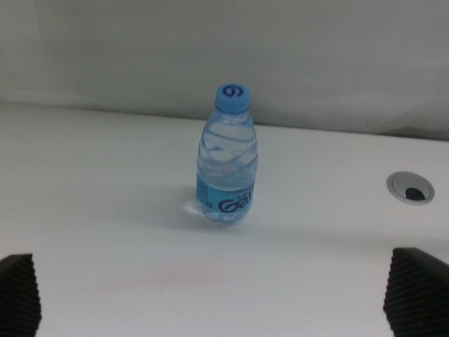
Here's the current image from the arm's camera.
On the horizontal axis of the image, the blue label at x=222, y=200 is positioned relative to the gripper on the right.
Measured along the camera's axes, the move that sends the blue label at x=222, y=200 to where the bottle at x=228, y=158 is comes to 0.5 cm to the right, 4.5 cm up and 2.9 cm back.
